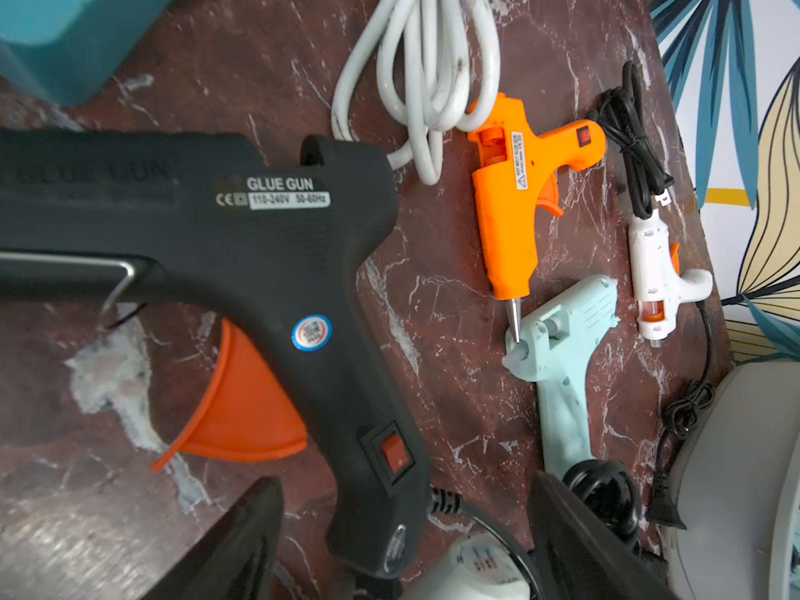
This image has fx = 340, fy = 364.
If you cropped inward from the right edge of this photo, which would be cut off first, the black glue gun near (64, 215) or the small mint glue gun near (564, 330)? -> The small mint glue gun
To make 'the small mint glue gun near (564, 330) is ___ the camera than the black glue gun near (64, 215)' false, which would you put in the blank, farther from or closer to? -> Closer to
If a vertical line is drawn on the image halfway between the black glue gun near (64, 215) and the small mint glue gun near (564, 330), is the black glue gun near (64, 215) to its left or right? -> Left
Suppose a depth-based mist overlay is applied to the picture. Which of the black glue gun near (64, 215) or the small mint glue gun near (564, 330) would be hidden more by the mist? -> The small mint glue gun
